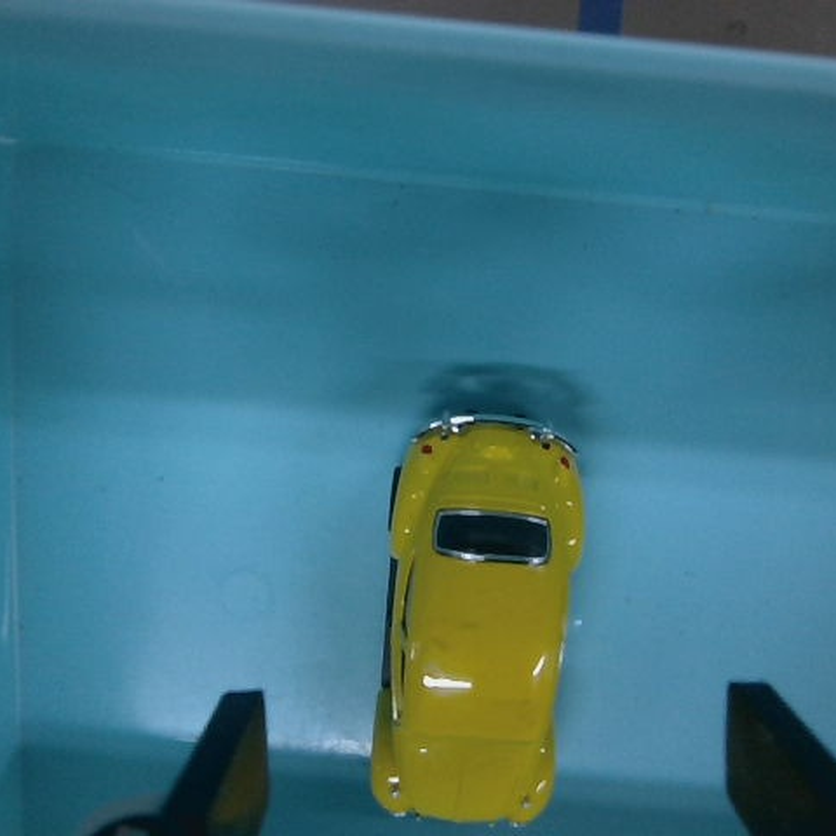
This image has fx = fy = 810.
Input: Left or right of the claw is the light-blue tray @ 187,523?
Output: It's left for the light-blue tray @ 187,523.
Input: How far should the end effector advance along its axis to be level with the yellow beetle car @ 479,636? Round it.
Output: Still 1 inch.
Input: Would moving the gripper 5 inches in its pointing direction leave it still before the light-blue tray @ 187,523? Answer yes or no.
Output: no
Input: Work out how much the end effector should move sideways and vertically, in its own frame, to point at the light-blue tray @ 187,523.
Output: It's 3.1 inches left and 1.0 inches up.
